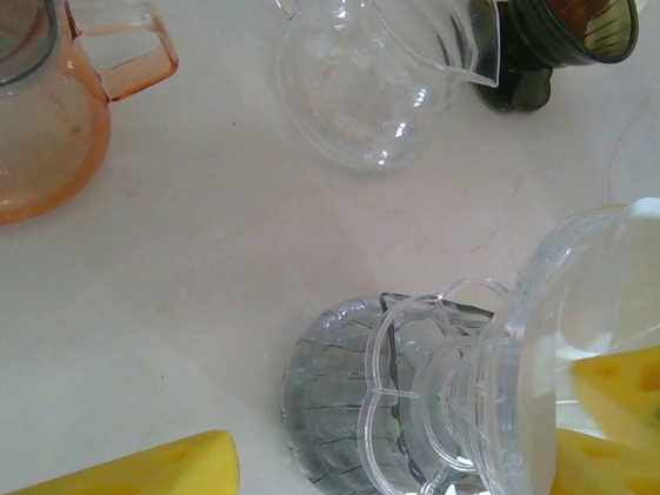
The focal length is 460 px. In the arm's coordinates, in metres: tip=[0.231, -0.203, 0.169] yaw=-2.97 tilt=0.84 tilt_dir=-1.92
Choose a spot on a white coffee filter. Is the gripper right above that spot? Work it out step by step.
White coffee filter: pixel (659, 271)
Spot straight below the gripper: (229, 424)
Gap right in the image ≈ 0.078 m
Gap up in the image ≈ 0.043 m
Image right, in the arm's axes = (cos(yaw), sin(yaw)) = (cos(-2.97), sin(-2.97)) = (-0.985, -0.171)
Image up, in the arm's axes = (-sin(yaw), cos(yaw)) = (0.171, -0.985)
Move = gap right * image right + gap up * image up = 0.078 * (-0.985, -0.171) + 0.043 * (0.171, -0.985) = (-0.069, -0.056) m
New position = tip + move = (0.231, -0.203) + (-0.069, -0.056) = (0.162, -0.259) m
Length of the move = sqrt((-0.069)^2 + (-0.056)^2) = 0.089 m
Lined up (within 0.02 m)? 0.089 >= 0.02, so no
